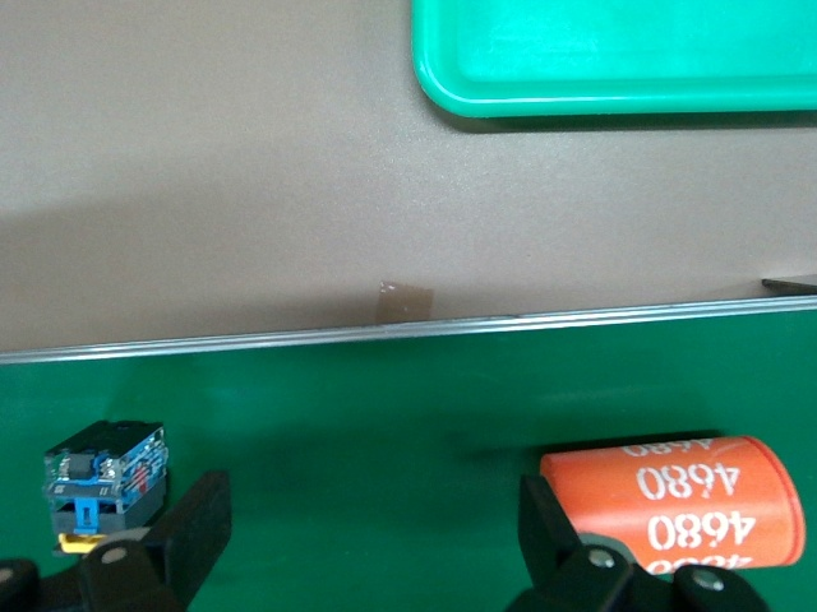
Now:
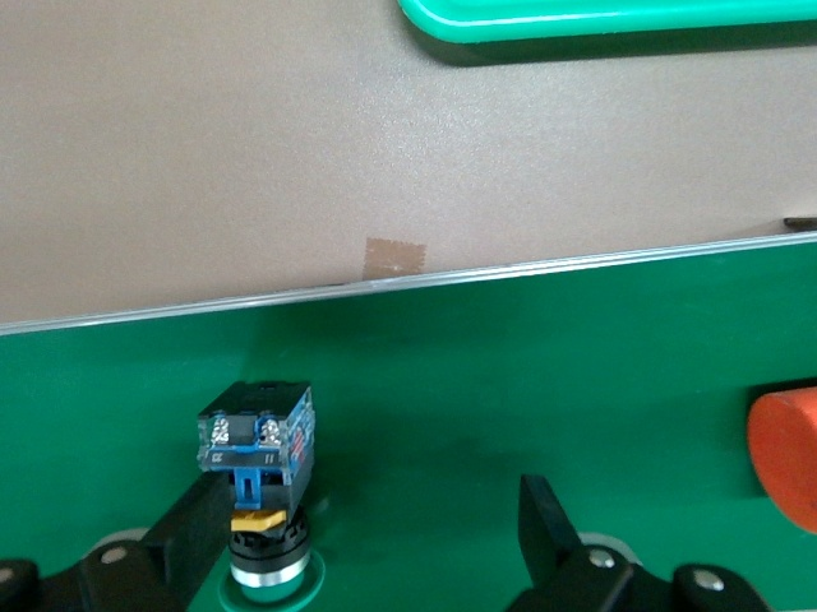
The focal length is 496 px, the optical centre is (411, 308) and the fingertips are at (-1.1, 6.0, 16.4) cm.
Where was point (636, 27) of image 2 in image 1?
[627, 110]
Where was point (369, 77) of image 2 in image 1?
[389, 138]
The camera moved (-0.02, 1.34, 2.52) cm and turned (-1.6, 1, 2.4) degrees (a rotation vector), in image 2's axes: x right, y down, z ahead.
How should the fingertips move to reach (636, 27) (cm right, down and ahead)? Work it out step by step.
Match in image 1: (627, 110)
Lens distortion: small
Corrected for the turn = (627, 110) rotated by (1.6, -1, -2.4) degrees = (610, 86)
Disparity in y = 86 - 27 = 59 px
Pixels from centre = 86 - 308 = -222 px
Depth = (focal length · move down - pixels from centre · move ahead) / disparity = (496 · 1.34 - (-222) · 2.52) / 59 = (664.64 - (-559.44)) / 59 = 1224.08 / 59 = 20.7 cm
Right of the camera ≈ 9.5 cm
Down from the camera ≈ -11.9 cm
From the fingertips = (right, down, depth) - fingertips = (9.5, -11.9, 20.7) - (-1.1, 6.0, 16.4) = (10.6, -17.9, 4.3) cm
Would closing now pinch that exact spot? no
